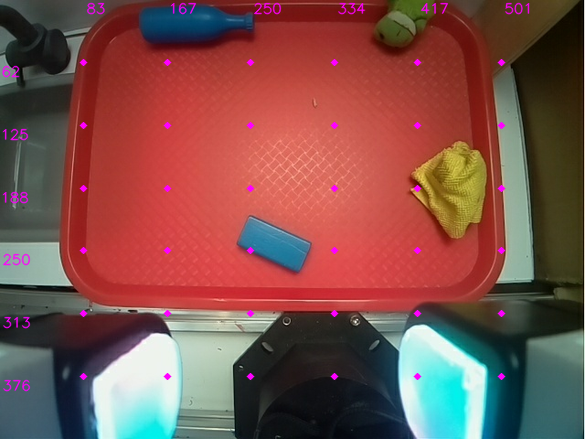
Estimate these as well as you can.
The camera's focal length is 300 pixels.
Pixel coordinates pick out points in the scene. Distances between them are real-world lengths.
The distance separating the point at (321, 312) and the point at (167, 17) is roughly 351 millimetres.
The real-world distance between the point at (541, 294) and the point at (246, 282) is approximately 322 millimetres.
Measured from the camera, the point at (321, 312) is 282 millimetres away.
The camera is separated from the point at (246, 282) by 312 millimetres.
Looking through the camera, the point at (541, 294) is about 304 millimetres away.
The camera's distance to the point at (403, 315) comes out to 301 millimetres.
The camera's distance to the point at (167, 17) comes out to 315 millimetres.
